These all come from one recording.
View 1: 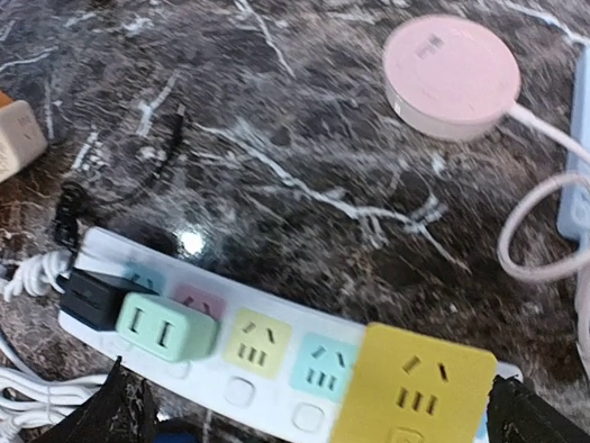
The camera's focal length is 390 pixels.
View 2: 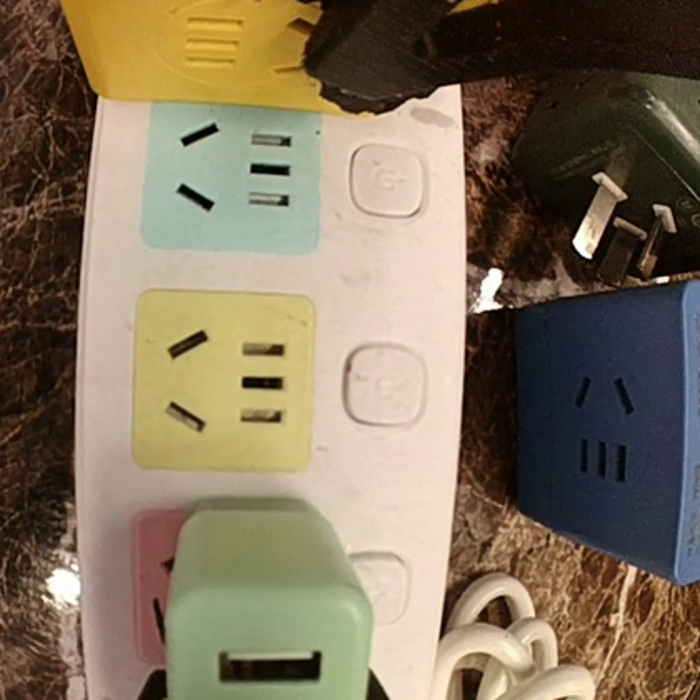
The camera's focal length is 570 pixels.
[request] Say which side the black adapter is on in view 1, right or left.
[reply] left
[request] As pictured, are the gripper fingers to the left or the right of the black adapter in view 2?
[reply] left
